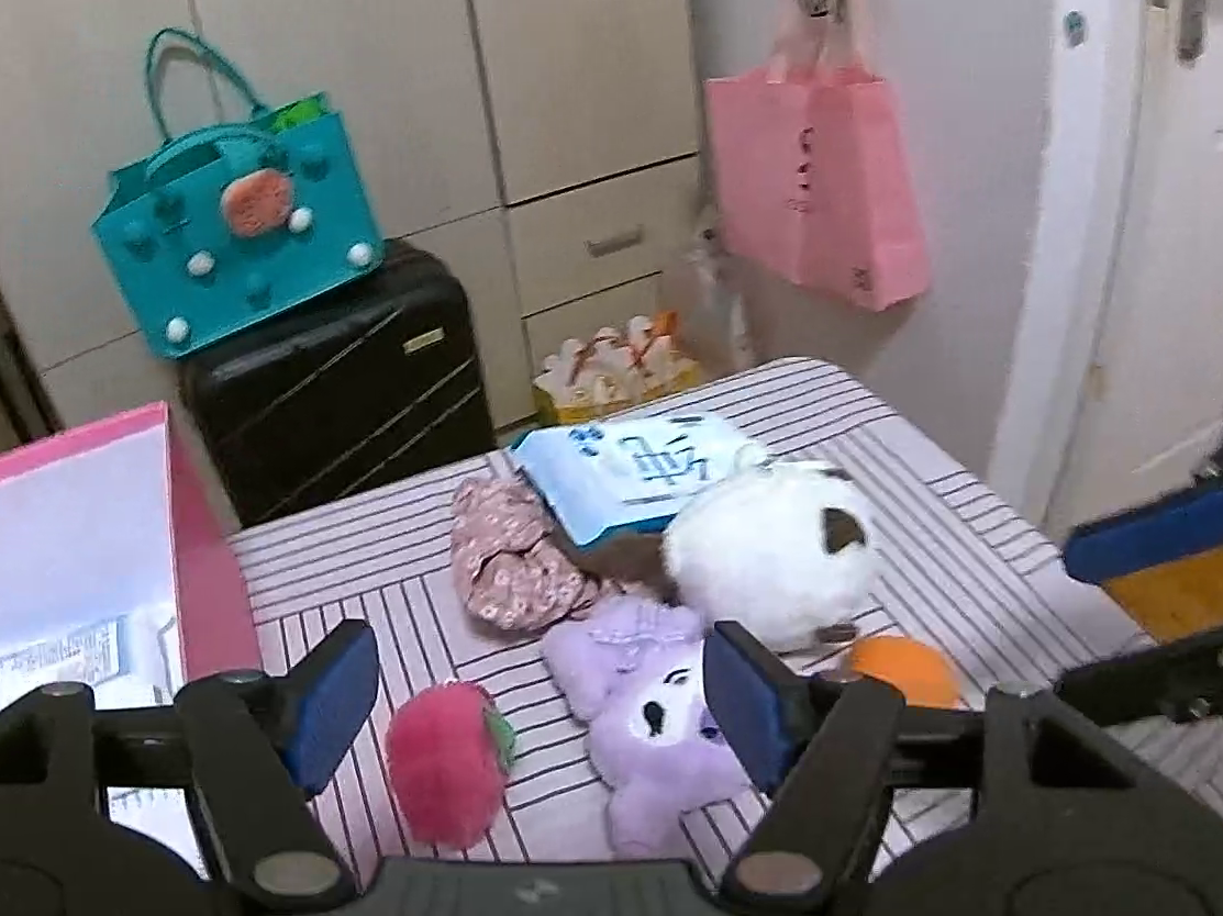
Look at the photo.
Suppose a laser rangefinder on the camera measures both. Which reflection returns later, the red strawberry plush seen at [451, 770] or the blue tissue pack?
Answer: the blue tissue pack
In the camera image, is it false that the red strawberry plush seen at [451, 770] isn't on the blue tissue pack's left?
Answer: yes
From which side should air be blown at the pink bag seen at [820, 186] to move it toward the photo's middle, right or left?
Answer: right
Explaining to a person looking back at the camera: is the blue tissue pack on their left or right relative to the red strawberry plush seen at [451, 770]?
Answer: left
